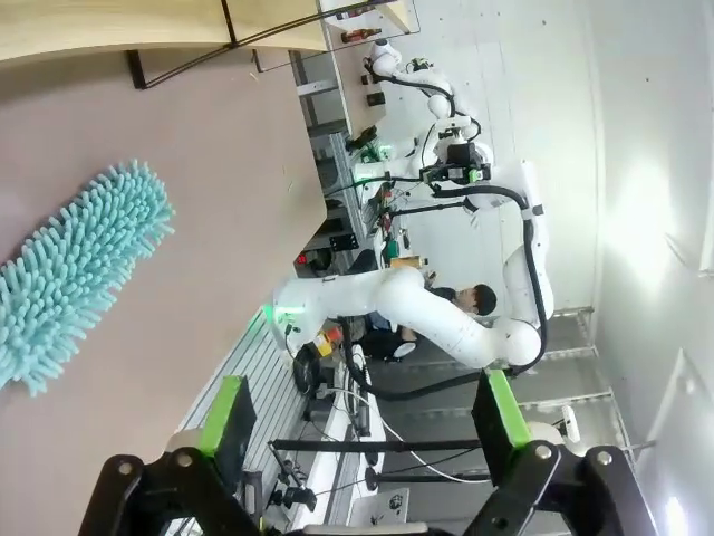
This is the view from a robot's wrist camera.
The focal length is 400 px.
How far does the camera sit from the spot at (363, 197)? The depth at the spot at (363, 197) is 2.15 m.
Could you work out the distance between the spot at (483, 232) and the spot at (662, 286)? From the spot at (483, 232) to the spot at (662, 286) it is 1.90 m.
Say the depth of the spot at (604, 50). In camera coordinates, the spot at (604, 50) has a depth of 2.41 m.
Is the separation between the spot at (539, 75) and the camera under 1.3 m? nope
how far apart the spot at (317, 456) and the spot at (363, 197) The vector from the spot at (317, 456) to the spot at (363, 197) has a length of 1.45 m.
is the spot at (483, 232) nearer to camera compared to the spot at (662, 286) nope
Who's farther from the camera here, the spot at (317, 456) or the spot at (450, 76)? Of the pair the spot at (317, 456) and the spot at (450, 76), the one farther out is the spot at (450, 76).
